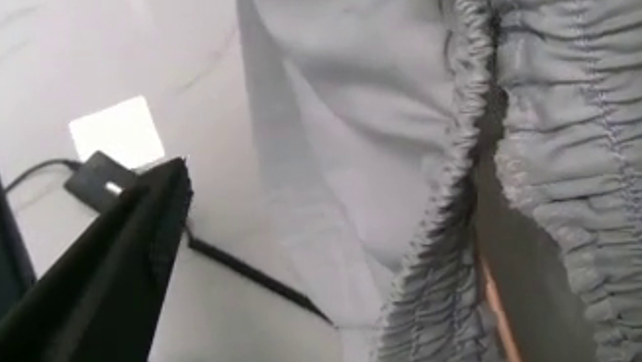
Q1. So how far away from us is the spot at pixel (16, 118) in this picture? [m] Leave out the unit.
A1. 1.31

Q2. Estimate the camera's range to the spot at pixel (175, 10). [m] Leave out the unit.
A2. 1.41

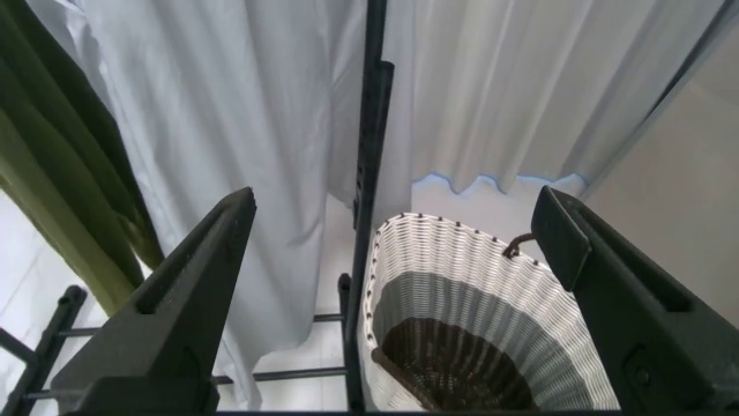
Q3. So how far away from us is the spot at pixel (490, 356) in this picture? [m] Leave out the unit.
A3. 0.81

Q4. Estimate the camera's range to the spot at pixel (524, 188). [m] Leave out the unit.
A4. 1.41

